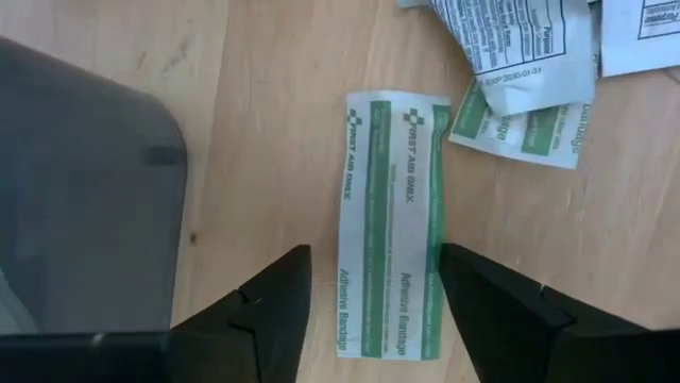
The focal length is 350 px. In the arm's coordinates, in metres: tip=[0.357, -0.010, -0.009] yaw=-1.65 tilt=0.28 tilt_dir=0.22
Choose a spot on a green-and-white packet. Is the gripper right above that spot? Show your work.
Green-and-white packet: pixel (390, 293)
Going straight down, the gripper lands at: (374, 255)
Offset right in the picture ≈ 0.005 m
Offset up in the picture ≈ -0.012 m
Picture right, in the arm's axes = (cos(yaw), sin(yaw)) = (cos(-1.65), sin(-1.65)) = (-0.079, -0.997)
Picture up, in the arm's axes = (-sin(yaw), cos(yaw)) = (0.997, -0.079)
Move = offset right * picture right + offset up * picture up = 0.005 * (-0.079, -0.997) + (-0.012) * (0.997, -0.079) = (-0.012, -0.004) m
Target = tip + move = (0.357, -0.010) + (-0.012, -0.004) = (0.345, -0.014) m
Length of the move = sqrt((-0.012)^2 + (-0.004)^2) = 0.013 m
Lined up (within 0.02 m)? 0.013 < 0.02, so yes
